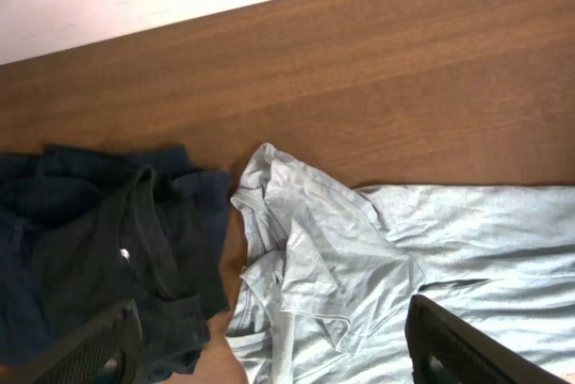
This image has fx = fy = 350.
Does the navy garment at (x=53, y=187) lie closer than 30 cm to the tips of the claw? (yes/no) no
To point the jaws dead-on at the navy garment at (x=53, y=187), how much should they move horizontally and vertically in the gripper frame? 25.4 cm left, then 9.5 cm down
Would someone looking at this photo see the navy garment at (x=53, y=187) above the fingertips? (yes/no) yes
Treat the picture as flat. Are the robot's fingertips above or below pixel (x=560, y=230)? below
